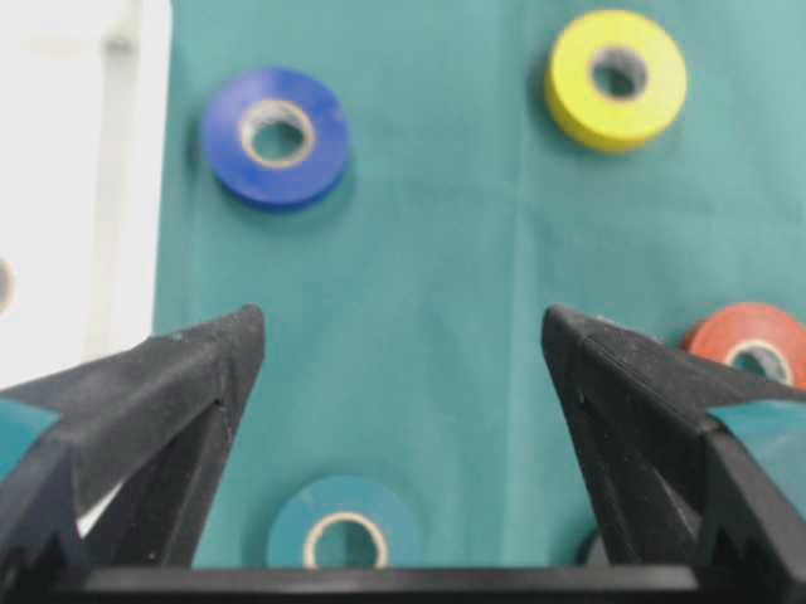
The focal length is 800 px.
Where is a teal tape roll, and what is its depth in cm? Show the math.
Pixel: (343, 542)
Edge pixels: (273, 521), (414, 521)
Span in the image = 414 - 273 = 141 px
Actual span ≈ 6.5 cm
Depth = focal length · actual span / span in the image = 800 · 6.5 / 141 = 36.9 cm
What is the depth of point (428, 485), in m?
0.396
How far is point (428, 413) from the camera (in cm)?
40.4
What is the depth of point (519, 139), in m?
0.443
